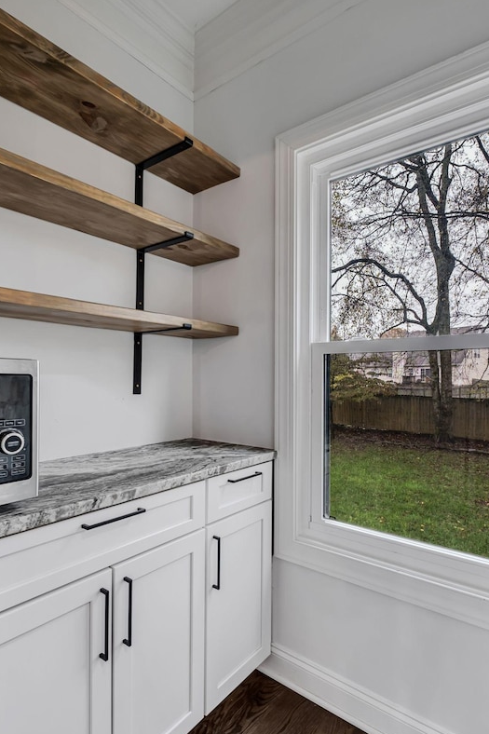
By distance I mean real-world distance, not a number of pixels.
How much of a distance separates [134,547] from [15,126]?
4.53ft

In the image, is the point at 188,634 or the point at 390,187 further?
the point at 390,187

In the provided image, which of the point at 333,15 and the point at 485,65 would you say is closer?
the point at 485,65

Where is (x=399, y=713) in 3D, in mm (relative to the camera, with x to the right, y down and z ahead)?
(525, 1177, 1415)

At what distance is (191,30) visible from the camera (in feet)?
6.72

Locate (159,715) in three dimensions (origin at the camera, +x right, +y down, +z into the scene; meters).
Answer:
(-0.25, 1.04, 1.22)

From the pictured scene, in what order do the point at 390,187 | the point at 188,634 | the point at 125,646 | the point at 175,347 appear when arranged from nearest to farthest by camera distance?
the point at 125,646
the point at 188,634
the point at 390,187
the point at 175,347

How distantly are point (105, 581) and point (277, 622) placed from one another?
0.97 m

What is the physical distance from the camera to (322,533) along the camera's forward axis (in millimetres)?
1650

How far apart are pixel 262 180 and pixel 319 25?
0.56 m

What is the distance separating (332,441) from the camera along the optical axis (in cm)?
170

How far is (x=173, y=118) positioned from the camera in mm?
2047

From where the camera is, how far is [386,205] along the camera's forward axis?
1.65 meters

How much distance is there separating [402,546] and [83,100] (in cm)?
180

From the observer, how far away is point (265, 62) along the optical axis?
1890 mm

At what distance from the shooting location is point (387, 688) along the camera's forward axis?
145cm

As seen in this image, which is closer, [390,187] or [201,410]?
[390,187]

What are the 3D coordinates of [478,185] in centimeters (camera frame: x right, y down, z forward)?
(75, -57, 146)

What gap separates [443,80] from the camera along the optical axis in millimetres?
1426

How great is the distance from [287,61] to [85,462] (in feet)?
5.69

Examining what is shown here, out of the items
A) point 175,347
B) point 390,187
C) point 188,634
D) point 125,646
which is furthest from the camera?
point 175,347

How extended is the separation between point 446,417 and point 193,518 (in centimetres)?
91

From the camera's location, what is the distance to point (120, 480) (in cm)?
124
